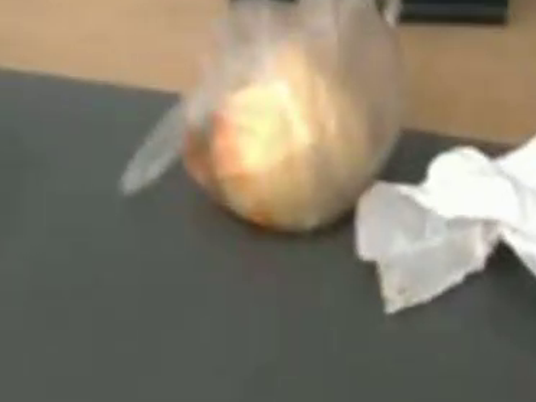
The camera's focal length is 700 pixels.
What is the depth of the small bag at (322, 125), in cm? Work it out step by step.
Actual size ≈ 9.0 cm
Edges: (214, 56), (382, 164)
Size in the image = √((382 - 214)² + (164 - 56)²) = 200 px
Distance from the camera = focal length × actual size / size in the image = 700 × 9.0 / 200 = 31.5 cm
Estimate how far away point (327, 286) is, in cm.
28.9
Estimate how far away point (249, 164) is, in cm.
31.8
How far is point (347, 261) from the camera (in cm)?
30.1
